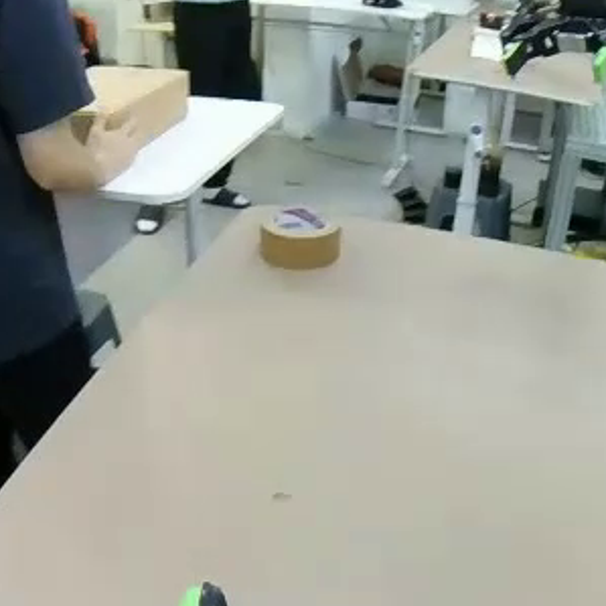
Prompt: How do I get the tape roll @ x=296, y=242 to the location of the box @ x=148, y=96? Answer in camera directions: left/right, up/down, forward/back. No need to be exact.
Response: 34 cm to the left; 37 cm up; 37 cm forward.

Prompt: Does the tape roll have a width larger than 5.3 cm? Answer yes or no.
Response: Yes.

